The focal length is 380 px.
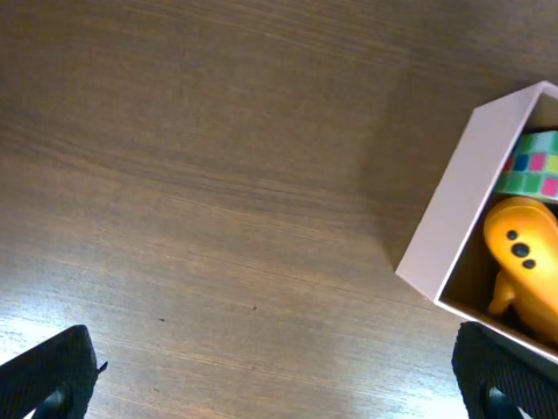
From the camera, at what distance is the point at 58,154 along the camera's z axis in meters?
0.396

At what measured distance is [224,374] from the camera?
0.403 metres

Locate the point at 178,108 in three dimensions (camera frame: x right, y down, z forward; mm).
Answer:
(-104, -104, 390)

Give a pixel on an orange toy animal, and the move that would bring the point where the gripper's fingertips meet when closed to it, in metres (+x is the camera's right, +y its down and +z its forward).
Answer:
[545,274], offset (0.230, 0.022, 0.225)

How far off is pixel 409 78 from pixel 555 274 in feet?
0.735

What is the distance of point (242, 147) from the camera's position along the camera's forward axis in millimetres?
390

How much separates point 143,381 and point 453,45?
1.569 ft

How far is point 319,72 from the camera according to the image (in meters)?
0.384

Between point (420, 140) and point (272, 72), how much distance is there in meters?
0.166

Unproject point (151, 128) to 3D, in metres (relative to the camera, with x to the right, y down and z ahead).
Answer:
(-0.132, -0.084, 0.392)

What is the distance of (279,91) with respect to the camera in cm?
38.6

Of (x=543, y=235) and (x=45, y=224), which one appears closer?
(x=543, y=235)

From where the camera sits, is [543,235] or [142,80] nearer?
[543,235]

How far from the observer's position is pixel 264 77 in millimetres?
386

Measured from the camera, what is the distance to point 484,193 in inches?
11.38

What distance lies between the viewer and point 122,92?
0.391 metres

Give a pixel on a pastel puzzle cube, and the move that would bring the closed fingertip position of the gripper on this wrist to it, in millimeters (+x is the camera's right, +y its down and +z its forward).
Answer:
[551,165], offset (238, -72, 230)

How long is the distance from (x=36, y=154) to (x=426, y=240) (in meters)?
0.405
